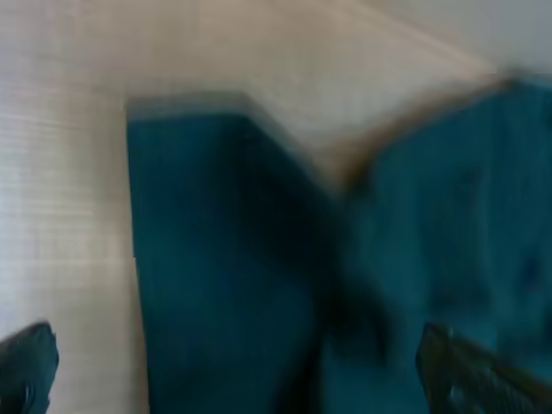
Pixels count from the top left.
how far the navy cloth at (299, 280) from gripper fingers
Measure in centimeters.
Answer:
about 12.2 centimeters
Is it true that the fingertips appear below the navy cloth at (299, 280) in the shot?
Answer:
yes
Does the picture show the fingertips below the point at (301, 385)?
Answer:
no
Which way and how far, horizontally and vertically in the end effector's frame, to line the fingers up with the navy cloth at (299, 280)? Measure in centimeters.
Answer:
right: 3.4 centimeters and down: 5.8 centimeters
